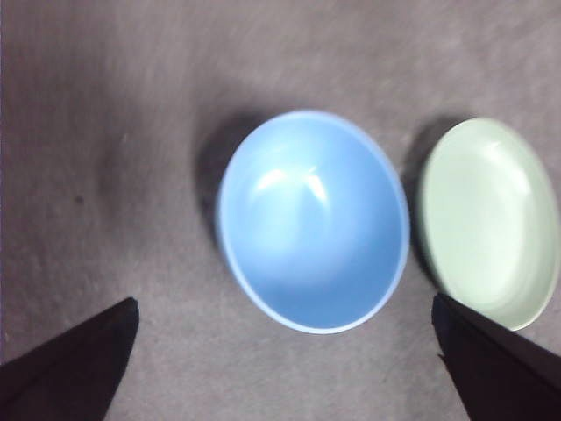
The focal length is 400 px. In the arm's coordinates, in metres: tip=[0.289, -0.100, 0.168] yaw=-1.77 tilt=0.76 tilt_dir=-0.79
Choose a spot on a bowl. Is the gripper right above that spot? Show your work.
Bowl: at (312, 218)
Spot straight below the gripper: (180, 311)
Error right in the picture: about 0.091 m
Error up in the picture: about 0.065 m
Picture right, in the arm's axes = (cos(yaw), sin(yaw)) = (cos(-1.77), sin(-1.77)) = (-0.198, -0.980)
Picture up, in the arm's axes = (-sin(yaw), cos(yaw)) = (0.980, -0.198)
Move = error right * picture right + error up * picture up = 0.091 * (-0.198, -0.980) + 0.065 * (0.980, -0.198) = (0.046, -0.102) m
Goal = tip + move = (0.289, -0.100) + (0.046, -0.102) = (0.335, -0.202) m
Distance to move = sqrt(0.046^2 + (-0.102)^2) = 0.112 m
Lined up (within 0.02 m)? 0.112 >= 0.02, so no
